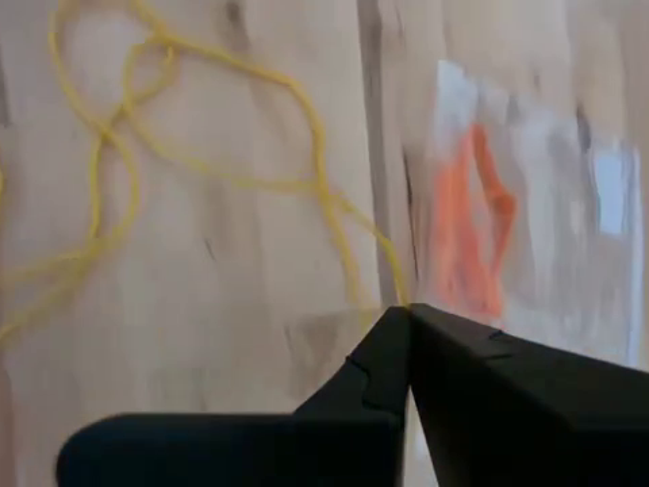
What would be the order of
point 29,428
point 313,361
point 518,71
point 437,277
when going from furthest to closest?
point 518,71
point 437,277
point 313,361
point 29,428

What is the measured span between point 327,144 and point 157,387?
4.08 inches

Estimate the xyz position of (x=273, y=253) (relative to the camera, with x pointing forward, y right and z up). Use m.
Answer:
(0.160, -0.018, -0.004)

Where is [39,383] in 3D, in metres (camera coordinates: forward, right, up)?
(0.131, -0.081, -0.040)

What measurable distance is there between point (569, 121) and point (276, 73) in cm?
16.2

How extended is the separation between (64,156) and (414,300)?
133mm

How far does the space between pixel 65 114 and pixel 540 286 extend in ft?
0.671

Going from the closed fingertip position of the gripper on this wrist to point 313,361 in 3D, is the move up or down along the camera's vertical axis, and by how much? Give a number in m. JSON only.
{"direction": "down", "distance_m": 0.025}

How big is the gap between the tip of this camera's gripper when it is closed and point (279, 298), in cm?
6.3

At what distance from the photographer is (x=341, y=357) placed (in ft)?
0.546

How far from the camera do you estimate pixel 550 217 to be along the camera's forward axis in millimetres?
212

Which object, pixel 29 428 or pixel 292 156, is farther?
pixel 292 156

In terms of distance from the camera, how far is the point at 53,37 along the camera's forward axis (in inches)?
5.47

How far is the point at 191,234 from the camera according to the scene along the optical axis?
0.491 ft

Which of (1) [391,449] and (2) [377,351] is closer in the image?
(1) [391,449]

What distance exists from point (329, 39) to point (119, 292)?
0.395ft

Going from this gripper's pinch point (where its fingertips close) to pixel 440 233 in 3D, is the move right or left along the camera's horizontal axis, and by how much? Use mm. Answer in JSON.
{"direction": "right", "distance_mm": 29}

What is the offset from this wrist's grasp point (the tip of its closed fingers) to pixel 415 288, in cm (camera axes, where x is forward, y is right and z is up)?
(7.3, 1.8, 0.0)

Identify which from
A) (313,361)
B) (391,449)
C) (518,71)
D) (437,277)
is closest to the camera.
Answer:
(391,449)

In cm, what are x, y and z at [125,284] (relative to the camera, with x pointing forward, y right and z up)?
(14.1, -6.1, -1.3)

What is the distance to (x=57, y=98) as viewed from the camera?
0.138 m

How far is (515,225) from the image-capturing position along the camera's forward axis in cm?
20.2

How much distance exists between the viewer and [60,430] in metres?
0.132

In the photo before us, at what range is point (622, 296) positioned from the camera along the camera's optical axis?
0.761ft

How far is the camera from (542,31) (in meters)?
0.222

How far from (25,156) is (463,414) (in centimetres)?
13.8
